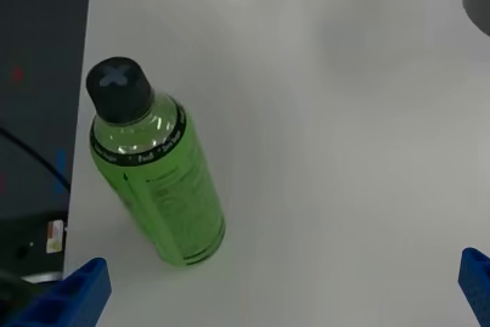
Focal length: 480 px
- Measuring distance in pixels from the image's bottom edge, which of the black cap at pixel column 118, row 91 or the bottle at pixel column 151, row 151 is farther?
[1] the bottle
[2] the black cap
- 2
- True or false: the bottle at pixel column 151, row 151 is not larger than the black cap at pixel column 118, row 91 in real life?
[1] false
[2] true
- 1
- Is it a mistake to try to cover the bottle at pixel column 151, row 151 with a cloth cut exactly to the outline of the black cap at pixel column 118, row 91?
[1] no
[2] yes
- 2
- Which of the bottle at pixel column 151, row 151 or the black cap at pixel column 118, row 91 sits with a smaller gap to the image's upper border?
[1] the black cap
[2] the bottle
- 1
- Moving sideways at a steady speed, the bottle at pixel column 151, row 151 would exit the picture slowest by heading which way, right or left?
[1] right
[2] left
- 1
